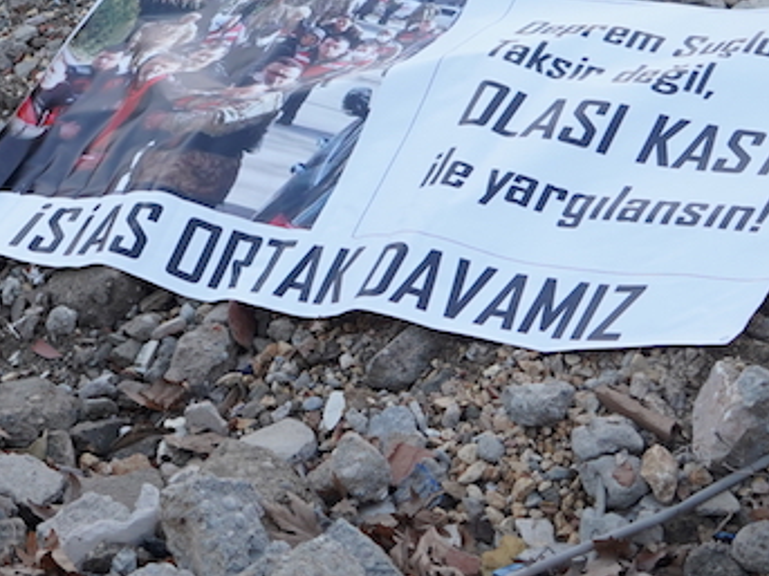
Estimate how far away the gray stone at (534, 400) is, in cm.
456.6
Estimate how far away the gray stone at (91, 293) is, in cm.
547.7
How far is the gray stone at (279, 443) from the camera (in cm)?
482.4
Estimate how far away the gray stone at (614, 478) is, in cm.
435.5
